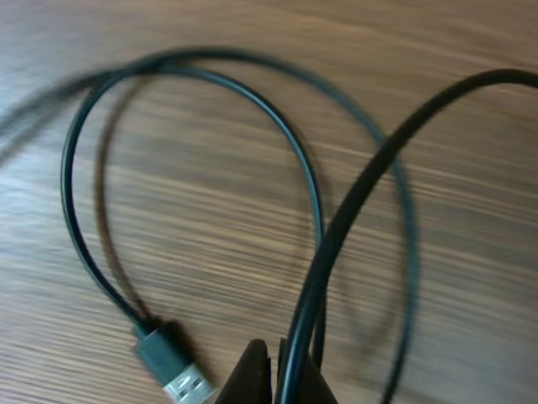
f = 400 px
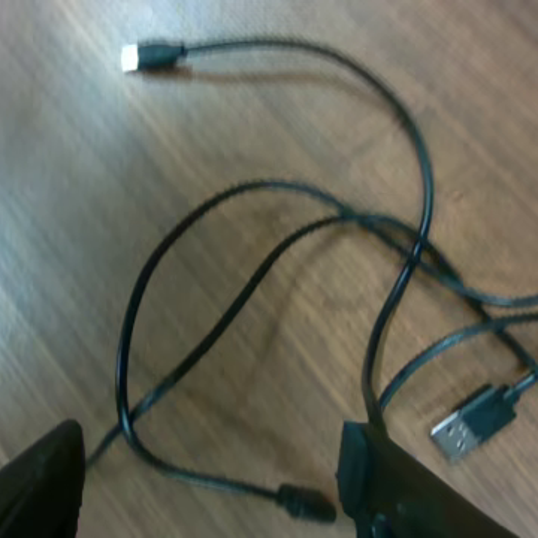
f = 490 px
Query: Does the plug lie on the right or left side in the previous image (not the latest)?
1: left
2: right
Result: 1
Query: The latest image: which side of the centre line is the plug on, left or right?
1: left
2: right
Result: 2
